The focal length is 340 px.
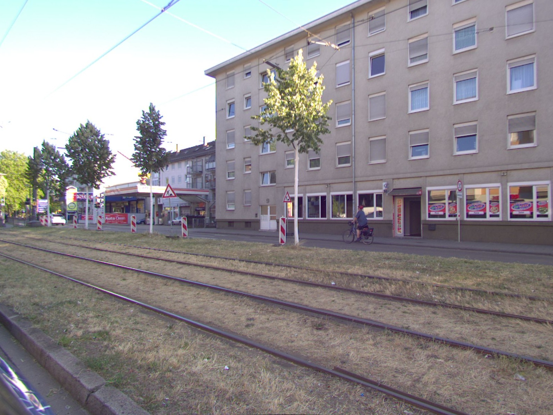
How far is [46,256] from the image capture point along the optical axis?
1241 cm

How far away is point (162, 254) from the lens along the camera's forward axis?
42.8ft

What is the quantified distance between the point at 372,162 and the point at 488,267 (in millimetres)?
14511

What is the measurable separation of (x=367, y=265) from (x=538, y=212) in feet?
40.7

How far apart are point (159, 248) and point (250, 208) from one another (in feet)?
48.6

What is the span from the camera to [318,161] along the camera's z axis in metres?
28.0

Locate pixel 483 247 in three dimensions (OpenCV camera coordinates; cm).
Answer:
(941, 177, 1539)

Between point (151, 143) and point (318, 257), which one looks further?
point (151, 143)

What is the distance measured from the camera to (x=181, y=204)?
214 feet

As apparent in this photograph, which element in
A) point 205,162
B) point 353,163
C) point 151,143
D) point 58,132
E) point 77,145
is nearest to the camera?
point 58,132

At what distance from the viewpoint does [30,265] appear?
10.1 meters

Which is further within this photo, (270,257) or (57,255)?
(57,255)

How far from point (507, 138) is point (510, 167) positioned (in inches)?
54.6

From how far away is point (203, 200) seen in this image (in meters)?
59.9

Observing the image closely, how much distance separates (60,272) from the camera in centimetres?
863

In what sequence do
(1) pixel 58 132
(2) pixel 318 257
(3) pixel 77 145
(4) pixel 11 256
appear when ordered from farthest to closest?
(3) pixel 77 145 → (1) pixel 58 132 → (4) pixel 11 256 → (2) pixel 318 257

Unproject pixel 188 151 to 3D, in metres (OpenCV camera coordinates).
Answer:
(-18.15, -11.33, 72.03)

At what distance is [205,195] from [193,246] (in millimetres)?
39504

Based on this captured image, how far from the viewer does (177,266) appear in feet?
32.1

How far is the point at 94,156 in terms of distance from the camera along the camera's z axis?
2657cm

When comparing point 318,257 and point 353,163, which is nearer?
point 318,257

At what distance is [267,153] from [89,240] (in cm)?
1422

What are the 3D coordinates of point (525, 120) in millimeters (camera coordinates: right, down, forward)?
(12169, -4136, 16371)
